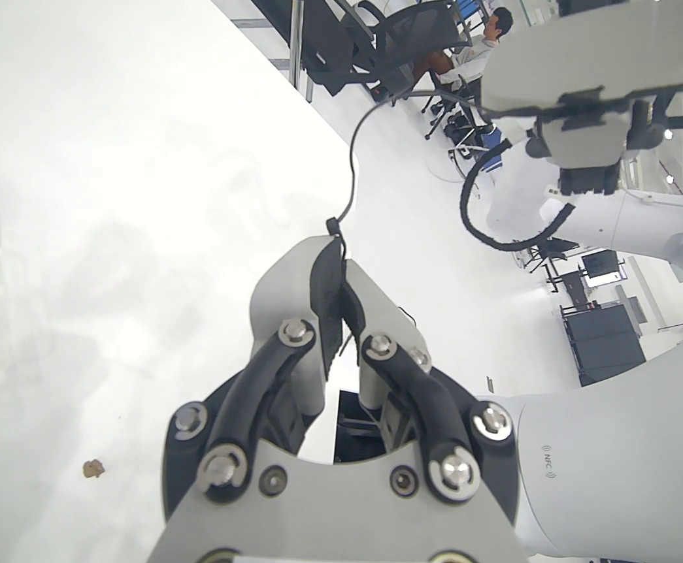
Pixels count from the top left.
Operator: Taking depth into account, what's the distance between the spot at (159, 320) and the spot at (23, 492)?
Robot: Around 13.5 cm.
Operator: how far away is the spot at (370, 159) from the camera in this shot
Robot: Somewhere near 234.0 cm.
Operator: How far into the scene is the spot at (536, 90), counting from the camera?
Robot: 8.2 cm.
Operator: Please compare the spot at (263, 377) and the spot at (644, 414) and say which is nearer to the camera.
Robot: The spot at (263, 377) is closest.
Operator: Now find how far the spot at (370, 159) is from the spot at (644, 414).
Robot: The distance is about 228.7 cm.
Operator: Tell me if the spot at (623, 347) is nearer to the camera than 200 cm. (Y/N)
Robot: N
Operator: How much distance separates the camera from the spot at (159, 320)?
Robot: Close to 26.8 cm.
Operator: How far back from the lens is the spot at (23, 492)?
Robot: 17.9 cm from the camera.
